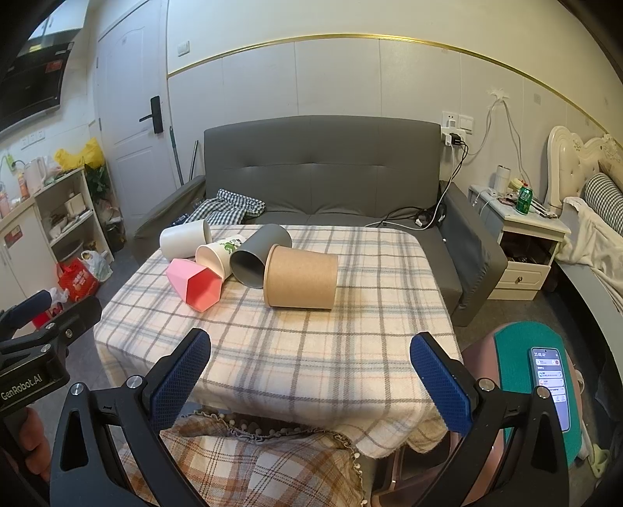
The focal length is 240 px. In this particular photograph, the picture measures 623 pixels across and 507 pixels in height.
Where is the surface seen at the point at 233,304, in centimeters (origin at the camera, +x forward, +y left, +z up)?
(34.1, 11.6, -6.3)

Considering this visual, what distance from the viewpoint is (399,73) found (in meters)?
0.775

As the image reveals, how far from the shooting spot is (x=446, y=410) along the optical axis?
0.216 feet

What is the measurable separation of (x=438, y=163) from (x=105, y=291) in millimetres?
2048

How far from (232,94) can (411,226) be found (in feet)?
3.557

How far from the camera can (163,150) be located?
120.4cm

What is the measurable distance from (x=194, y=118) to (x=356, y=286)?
51.96 inches

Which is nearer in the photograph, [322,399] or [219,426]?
[322,399]

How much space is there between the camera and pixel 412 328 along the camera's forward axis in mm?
288

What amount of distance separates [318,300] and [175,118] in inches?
56.76

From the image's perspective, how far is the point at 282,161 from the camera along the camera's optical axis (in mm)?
1019

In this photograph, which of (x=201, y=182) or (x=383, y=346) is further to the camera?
(x=201, y=182)

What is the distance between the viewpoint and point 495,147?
0.835 m

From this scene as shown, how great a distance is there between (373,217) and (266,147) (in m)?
0.586

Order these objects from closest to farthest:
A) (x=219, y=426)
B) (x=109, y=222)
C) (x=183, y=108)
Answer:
(x=219, y=426) < (x=183, y=108) < (x=109, y=222)

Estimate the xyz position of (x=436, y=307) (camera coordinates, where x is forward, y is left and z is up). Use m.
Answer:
(0.315, -0.184, -0.067)

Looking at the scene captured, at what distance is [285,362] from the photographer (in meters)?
0.259

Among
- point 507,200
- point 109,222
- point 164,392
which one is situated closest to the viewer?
point 164,392

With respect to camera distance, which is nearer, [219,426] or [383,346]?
[383,346]

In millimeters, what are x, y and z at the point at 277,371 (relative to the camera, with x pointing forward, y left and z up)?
(249, 39, -123)

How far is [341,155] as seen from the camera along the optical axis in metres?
0.956

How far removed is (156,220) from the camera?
88.1cm

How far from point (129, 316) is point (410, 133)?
1.104 metres
